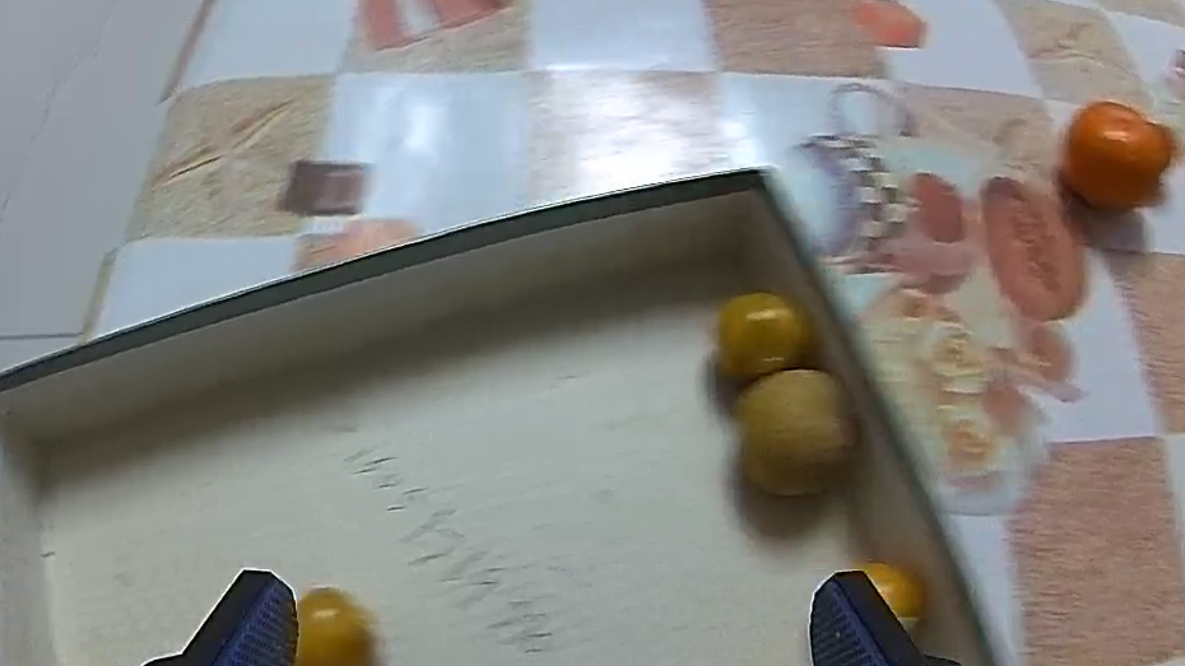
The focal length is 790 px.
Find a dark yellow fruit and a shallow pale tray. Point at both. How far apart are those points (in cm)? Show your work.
Dark yellow fruit: at (761, 334), depth ≈ 17.6 cm
Shallow pale tray: at (344, 296), depth ≈ 17.5 cm
Gap in the image plane ≈ 9.6 cm
Depth gap = 17.6 − 17.5 = 0.1 cm
Distance = √(gap in the image plane² + depth gap²) = √(9.6² + 0.1²) = 9.6 cm
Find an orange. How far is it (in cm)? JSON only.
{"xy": [1114, 153], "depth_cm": 19.4}
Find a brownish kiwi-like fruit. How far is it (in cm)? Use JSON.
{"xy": [794, 431], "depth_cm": 16.4}
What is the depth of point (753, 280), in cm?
19.9
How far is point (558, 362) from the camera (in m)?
0.193
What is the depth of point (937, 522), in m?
0.145
